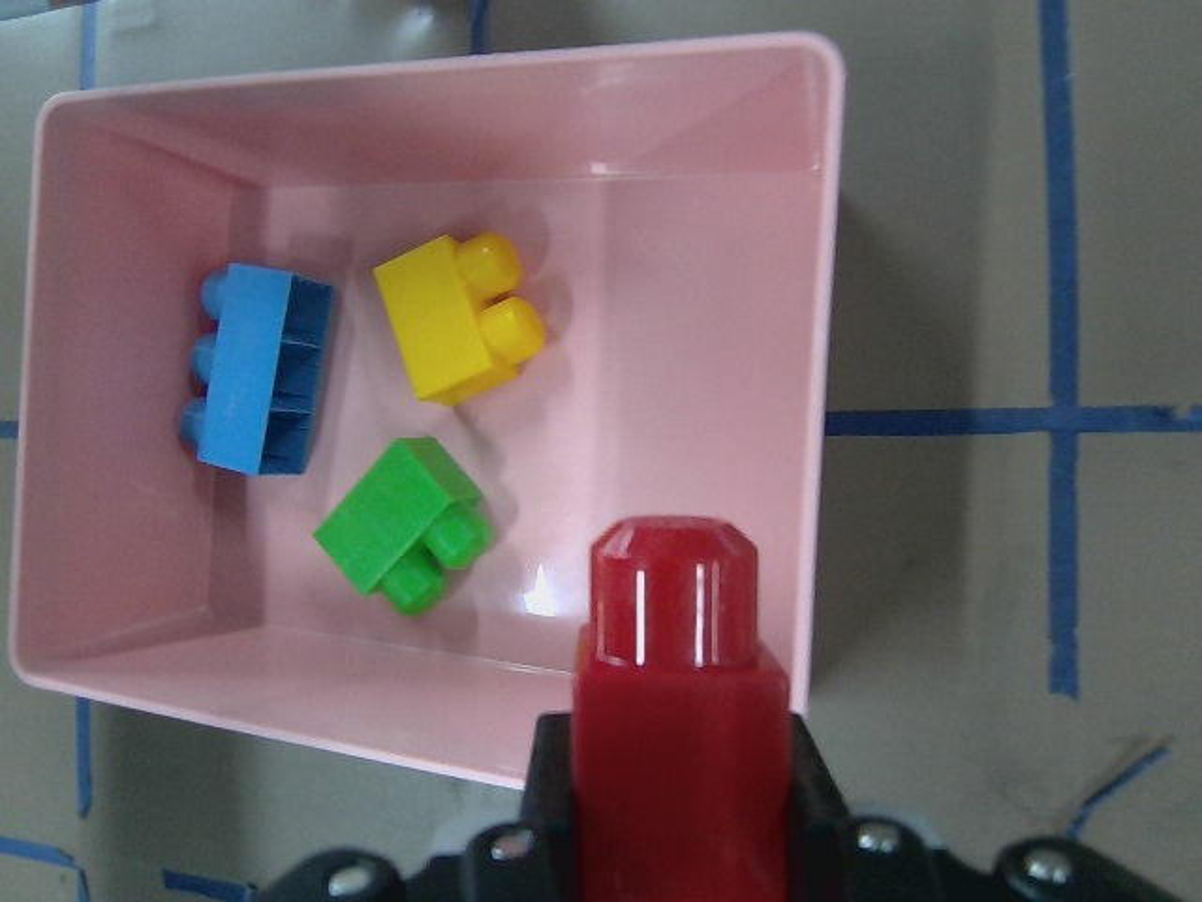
**Question:** Where the blue block at (260, 365) currently is, that's where the green block at (406, 525) should go; what's the move in the camera's left/right, up/down and forward/back directions?
1. left: 7.4 cm, down: 7.2 cm, forward: 2.4 cm
2. right: 7.4 cm, down: 7.2 cm, forward: 2.4 cm
3. left: 7.4 cm, up: 7.2 cm, forward: 2.4 cm
4. right: 7.4 cm, up: 7.2 cm, forward: 2.4 cm
**Answer:** 3

**Question:** Imagine someone sliding the green block at (406, 525) over to the pink box at (658, 177). Right or left, in the image?
1. right
2. left
**Answer:** 1

**Question:** Which vertical direction in the frame gets the blue block at (260, 365) over to the pink box at (658, 177)?
1. up
2. down
**Answer:** 1

**Question:** Is the blue block at (260, 365) less than 5 cm in width?
1. Yes
2. No
**Answer:** 2

**Question:** Can you tell me if the green block at (406, 525) is narrow enough for a gripper that opens to 5 cm?
1. No
2. Yes
**Answer:** 1

